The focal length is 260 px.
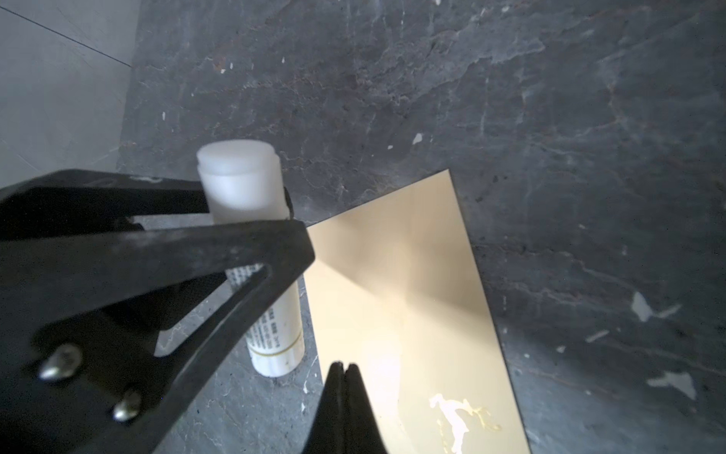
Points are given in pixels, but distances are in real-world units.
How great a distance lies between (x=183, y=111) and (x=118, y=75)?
0.287 m

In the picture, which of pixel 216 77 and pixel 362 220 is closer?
pixel 362 220

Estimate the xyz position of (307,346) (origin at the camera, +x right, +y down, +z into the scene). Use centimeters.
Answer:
(-4.0, 7.9, 17.9)

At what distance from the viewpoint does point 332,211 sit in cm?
17.2

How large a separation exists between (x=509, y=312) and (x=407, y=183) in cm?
7.7

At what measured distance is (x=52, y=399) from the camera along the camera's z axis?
5.2cm

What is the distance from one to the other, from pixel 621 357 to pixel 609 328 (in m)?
0.010

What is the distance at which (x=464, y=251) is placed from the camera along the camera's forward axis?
0.131 metres

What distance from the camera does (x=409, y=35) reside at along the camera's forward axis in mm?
149

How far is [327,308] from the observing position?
171mm

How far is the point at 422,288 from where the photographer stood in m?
0.140

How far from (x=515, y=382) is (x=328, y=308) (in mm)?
106

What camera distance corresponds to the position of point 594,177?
109 millimetres

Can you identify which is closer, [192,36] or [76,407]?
[76,407]

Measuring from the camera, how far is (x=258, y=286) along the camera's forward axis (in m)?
0.078

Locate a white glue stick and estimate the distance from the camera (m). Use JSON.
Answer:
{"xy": [249, 189], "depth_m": 0.071}

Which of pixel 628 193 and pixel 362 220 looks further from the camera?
pixel 362 220

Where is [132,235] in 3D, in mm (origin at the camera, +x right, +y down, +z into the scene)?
(-55, 2, 58)
